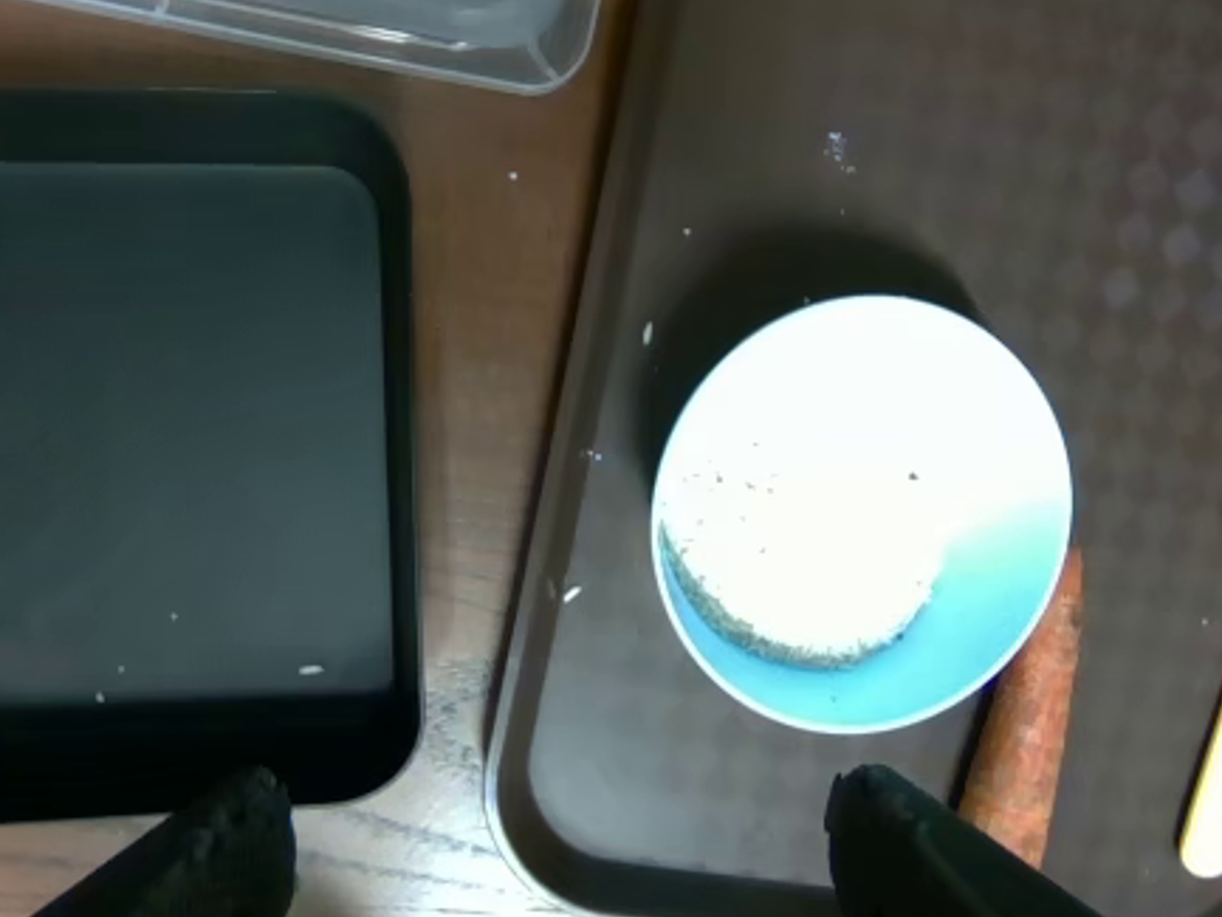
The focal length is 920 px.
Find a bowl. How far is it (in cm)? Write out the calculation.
Location: (864, 486)
Endpoints: (860, 297), (860, 732)
Size in pixels = 732 - 297 = 435 px
True size: about 12.3 cm
Distance = focal length * true size / size in pixels = 920 * 12.3 / 435 = 26.0 cm
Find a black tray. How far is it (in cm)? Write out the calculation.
Location: (69, 286)
Endpoints: (32, 91), (32, 816)
Size in pixels = 816 - 91 = 725 px
True size: about 20.2 cm
Distance = focal length * true size / size in pixels = 920 * 20.2 / 725 = 25.6 cm
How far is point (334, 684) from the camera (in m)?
0.28
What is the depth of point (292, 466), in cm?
27.4
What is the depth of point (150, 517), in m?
0.27
